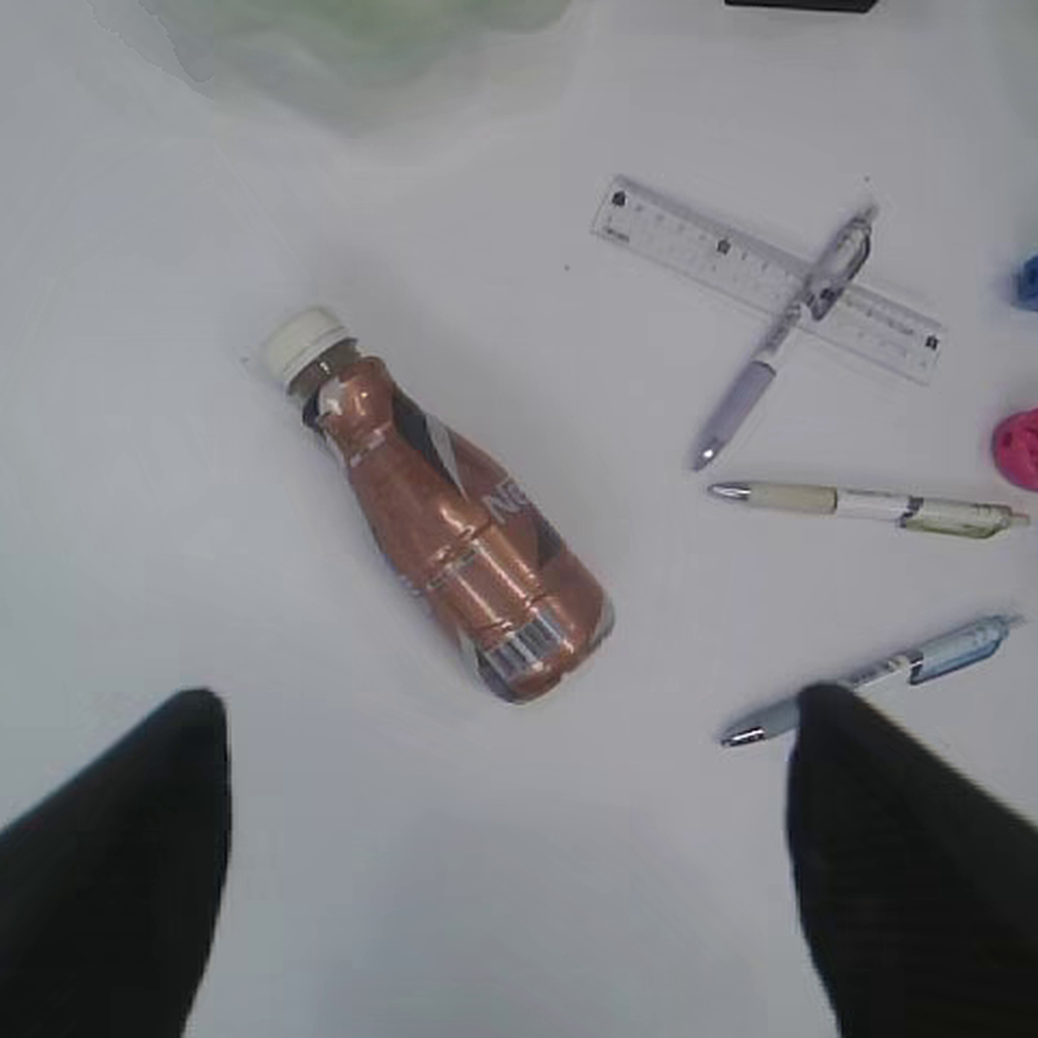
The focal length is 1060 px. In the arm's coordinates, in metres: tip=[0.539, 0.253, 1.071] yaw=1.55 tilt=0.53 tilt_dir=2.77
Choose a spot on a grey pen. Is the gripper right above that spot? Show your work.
Grey pen: at (844, 258)
Spot straight below the gripper: (344, 655)
Gap right in the image: about 0.213 m
Gap up in the image: about 0.175 m
Image right, in the arm's axes = (cos(yaw), sin(yaw)) = (cos(1.55), sin(1.55)) = (0.021, 1.000)
Image up, in the arm's axes = (-sin(yaw), cos(yaw)) = (-1.000, 0.021)
Move = gap right * image right + gap up * image up = 0.213 * (0.021, 1.000) + 0.175 * (-1.000, 0.021) = (-0.171, 0.217) m
Target = tip + move = (0.539, 0.253) + (-0.171, 0.217) = (0.368, 0.470) m
Length of the move = sqrt((-0.171)^2 + 0.217^2) = 0.276 m
Lined up (within 0.02 m)? 0.276 >= 0.02, so no
